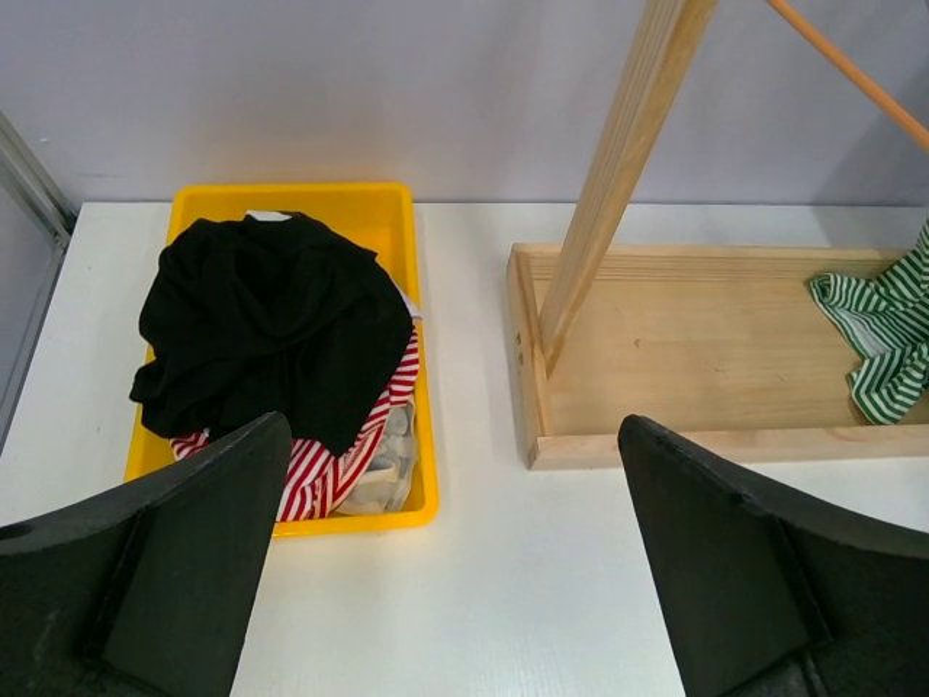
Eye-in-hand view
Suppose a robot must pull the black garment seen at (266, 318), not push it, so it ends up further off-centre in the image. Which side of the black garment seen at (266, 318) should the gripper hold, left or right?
Left.
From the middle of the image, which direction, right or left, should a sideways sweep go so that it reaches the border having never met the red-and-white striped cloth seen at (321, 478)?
Right.
